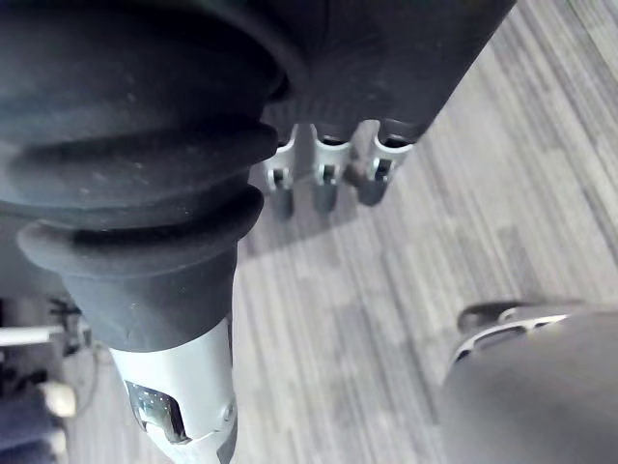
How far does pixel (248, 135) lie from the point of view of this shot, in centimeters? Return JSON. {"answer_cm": 5.7}
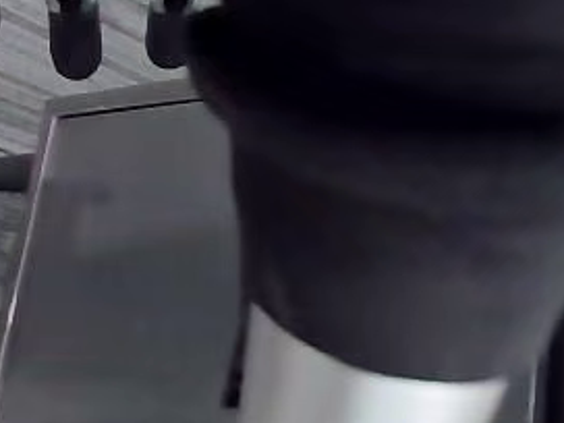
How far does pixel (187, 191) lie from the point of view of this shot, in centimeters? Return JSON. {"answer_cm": 36.5}
